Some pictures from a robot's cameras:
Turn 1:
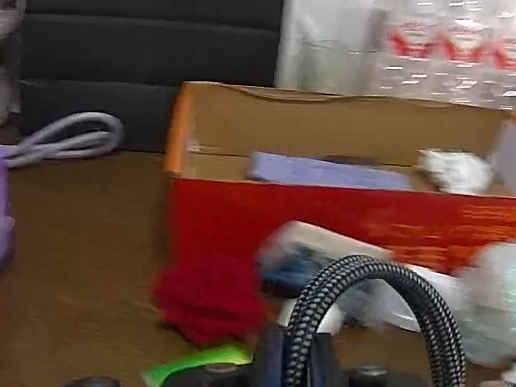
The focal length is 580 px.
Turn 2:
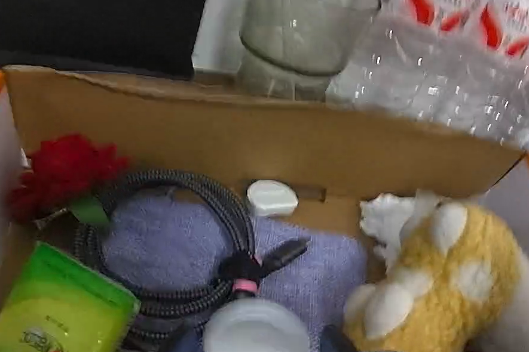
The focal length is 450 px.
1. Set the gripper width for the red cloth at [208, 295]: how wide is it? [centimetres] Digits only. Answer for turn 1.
6
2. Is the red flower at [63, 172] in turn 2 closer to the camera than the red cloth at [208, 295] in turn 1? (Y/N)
Y.
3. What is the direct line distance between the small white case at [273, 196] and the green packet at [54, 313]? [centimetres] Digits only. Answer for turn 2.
14
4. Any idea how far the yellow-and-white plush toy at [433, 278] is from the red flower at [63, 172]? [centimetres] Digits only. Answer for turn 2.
18
